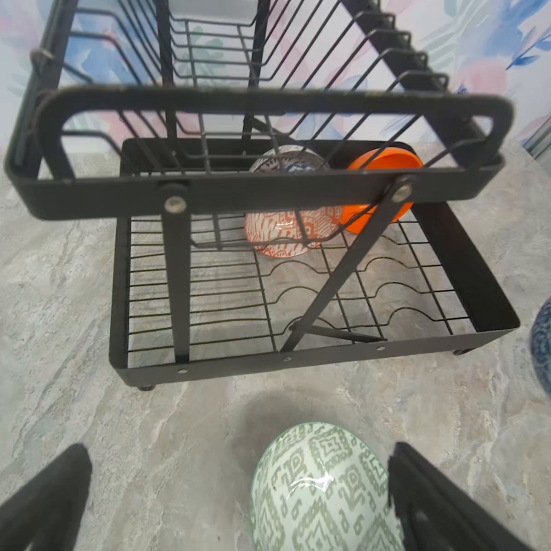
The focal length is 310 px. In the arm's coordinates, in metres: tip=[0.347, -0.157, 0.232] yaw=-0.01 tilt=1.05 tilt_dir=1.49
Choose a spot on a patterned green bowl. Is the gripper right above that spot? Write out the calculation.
Patterned green bowl: at (321, 486)
Going straight down, the gripper lands at: (210, 481)
Offset right in the picture ≈ 0.102 m
Offset up in the picture ≈ -0.004 m
Picture right, in the arm's axes = (cos(yaw), sin(yaw)) = (cos(-0.01), sin(-0.01)) = (1.000, -0.010)
Picture up, in the arm's axes = (-sin(yaw), cos(yaw)) = (0.010, 1.000)
Move = offset right × picture right + offset up × picture up = 0.102 × (1.000, -0.010) + (-0.004) × (0.010, 1.000) = (0.102, -0.005) m
Goal = tip + move = (0.347, -0.157) + (0.102, -0.005) = (0.449, -0.162) m
Distance to move = √(0.102² + (-0.005)²) = 0.102 m
Lined up (within 0.02 m)? 0.102 ≥ 0.02, so no
